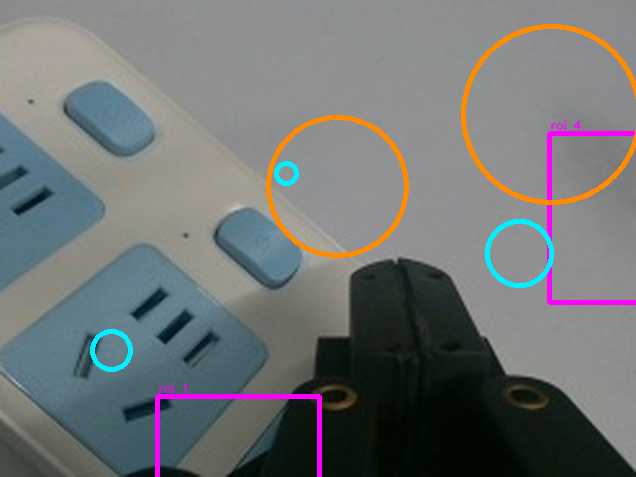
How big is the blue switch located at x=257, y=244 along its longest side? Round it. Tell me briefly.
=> Somewhere around 2 cm.
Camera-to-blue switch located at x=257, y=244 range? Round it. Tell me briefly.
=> Depth: 12 cm.
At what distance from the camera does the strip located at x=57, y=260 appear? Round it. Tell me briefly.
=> The depth is 10 cm.
